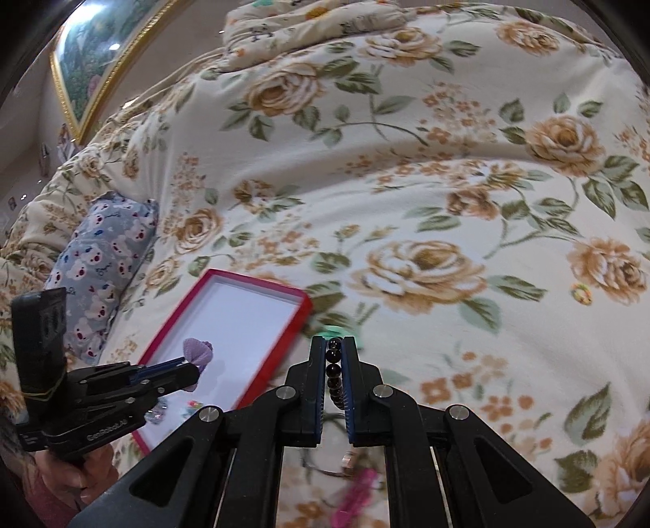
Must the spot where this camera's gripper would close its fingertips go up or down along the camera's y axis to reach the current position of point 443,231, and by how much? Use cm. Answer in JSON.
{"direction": "up", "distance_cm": 10.0}

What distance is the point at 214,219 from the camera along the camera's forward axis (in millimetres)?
557

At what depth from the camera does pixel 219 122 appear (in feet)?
1.46

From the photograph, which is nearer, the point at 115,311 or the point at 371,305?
the point at 371,305

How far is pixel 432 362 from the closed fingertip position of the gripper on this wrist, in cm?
12.6

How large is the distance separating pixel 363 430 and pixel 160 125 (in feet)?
2.60

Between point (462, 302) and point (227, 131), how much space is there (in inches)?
21.94

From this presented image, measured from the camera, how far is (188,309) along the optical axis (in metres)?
0.36

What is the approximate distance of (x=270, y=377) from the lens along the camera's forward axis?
0.25m

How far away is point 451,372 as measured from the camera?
0.626 feet

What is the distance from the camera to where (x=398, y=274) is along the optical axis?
0.29m

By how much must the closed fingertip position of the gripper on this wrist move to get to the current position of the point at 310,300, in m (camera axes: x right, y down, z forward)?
(-0.024, -0.010, 0.164)

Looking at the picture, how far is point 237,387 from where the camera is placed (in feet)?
0.83

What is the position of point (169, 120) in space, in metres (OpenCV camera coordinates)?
(-0.426, -0.419, 0.463)

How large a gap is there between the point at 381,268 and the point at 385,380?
0.14 metres

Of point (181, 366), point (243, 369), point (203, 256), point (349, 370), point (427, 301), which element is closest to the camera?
point (349, 370)

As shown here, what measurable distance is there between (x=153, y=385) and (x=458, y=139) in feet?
1.74

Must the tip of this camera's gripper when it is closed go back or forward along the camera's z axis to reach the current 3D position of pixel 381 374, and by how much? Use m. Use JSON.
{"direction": "forward", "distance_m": 0.088}

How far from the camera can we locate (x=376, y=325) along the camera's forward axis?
256 mm

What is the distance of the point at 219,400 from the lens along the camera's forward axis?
0.25 metres

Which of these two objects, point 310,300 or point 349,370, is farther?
point 310,300

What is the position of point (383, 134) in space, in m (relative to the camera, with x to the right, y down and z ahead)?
(0.098, -0.265, 0.399)

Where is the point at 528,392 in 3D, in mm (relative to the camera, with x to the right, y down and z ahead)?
(168, 96, 145)

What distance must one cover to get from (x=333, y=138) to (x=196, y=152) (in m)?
0.34

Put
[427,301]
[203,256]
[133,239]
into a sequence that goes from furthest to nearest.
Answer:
[133,239]
[203,256]
[427,301]

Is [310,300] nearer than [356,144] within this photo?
Yes

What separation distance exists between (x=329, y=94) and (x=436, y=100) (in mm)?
204
